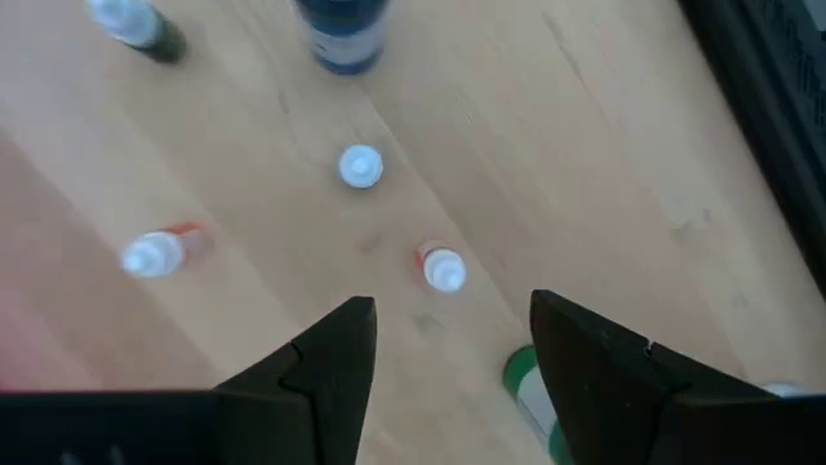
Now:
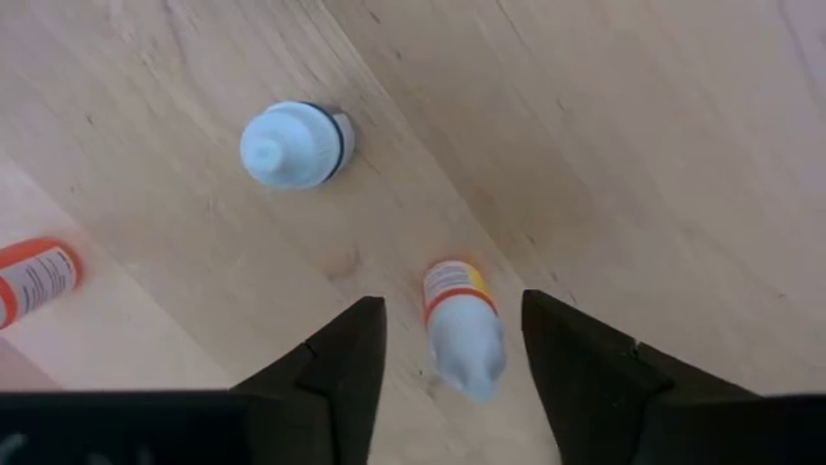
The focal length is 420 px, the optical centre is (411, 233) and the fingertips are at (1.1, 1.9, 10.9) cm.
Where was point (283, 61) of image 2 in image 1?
[344, 127]
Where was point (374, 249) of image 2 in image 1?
[390, 232]
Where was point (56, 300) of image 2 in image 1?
[188, 264]
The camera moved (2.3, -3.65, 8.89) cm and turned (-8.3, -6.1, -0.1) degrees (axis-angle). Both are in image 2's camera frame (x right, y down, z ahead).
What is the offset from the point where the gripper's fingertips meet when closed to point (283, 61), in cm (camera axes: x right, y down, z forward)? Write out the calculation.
Match in image 1: (344, 127)
Lens distortion: small
Without the rotation = (344, 127) rotated by (8.3, 6.1, 0.1) degrees = (387, 61)
Parallax in x = 387 - 283 = 104 px
Pixels from centre = 387 - 411 = -24 px
Depth = (focal length * move right - pixels from centre * move ahead) / parallax = (420 * 2.3 - (-24) * 8.89) / 104 = (966 - (-213.36)) / 104 = 1179.36 / 104 = 11.3 cm
Right of the camera = (x - centre x) * depth / focal length = (283 - 411) * 11.3 / 420 = -3.4 cm
Down from the camera = (y - centre y) * depth / focal length = (61 - 233) * 11.3 / 420 = -4.6 cm
From the fingertips = (right, down, depth) - fingertips = (-3.4, -4.6, 11.3) - (1.1, 1.9, 10.9) = (-4.5, -6.5, 0.4) cm
Would closing now pinch that exact spot? no
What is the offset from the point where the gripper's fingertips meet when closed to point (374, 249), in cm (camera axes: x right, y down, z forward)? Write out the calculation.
Match in image 1: (390, 232)
Lens distortion: small
Without the rotation = (390, 232) rotated by (8.3, 6.1, 0.1) degrees = (435, 171)
Parallax in y = 171 - 249 = -78 px
Pixels from centre = 171 - 233 = -62 px
Depth = (focal length * move down - pixels from centre * move ahead) / parallax = (420 * (-3.65) - (-62) * 8.89) / (-78) = (-1533 - (-551.18)) / (-78) = -981.82 / (-78) = 12.6 cm
Right of the camera = (x - centre x) * depth / focal length = (374 - 411) * 12.6 / 420 = -1.1 cm
Down from the camera = (y - centre y) * depth / focal length = (249 - 233) * 12.6 / 420 = 0.5 cm
From the fingertips = (right, down, depth) - fingertips = (-1.1, 0.5, 12.6) - (1.1, 1.9, 10.9) = (-2.2, -1.4, 1.7) cm
Would closing now pinch that exact spot? no
